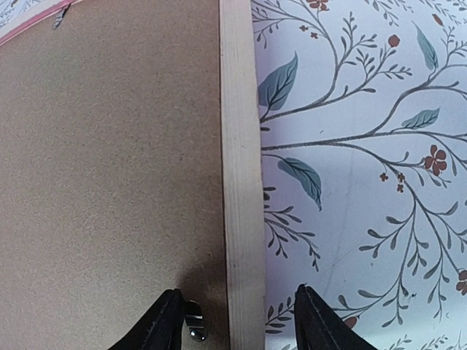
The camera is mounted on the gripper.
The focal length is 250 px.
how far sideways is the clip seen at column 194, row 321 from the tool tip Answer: That's 2.0 centimeters to the left.
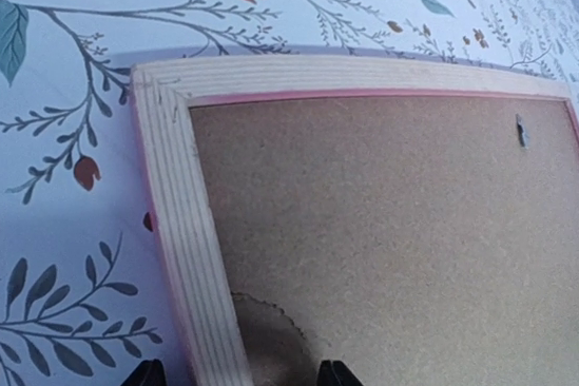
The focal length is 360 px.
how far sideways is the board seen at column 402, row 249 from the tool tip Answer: That's 5.7 centimeters to the right.
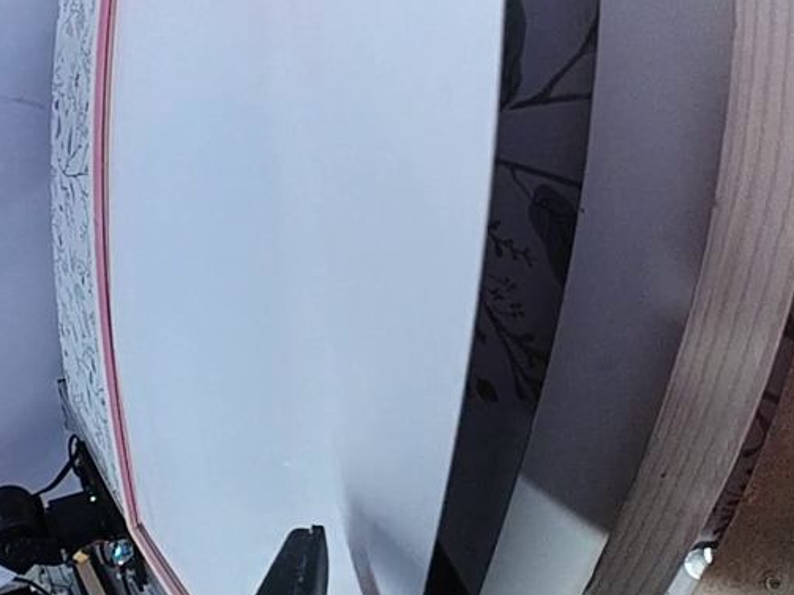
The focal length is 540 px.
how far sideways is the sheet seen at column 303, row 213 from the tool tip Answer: That's 1.5 centimeters to the left.
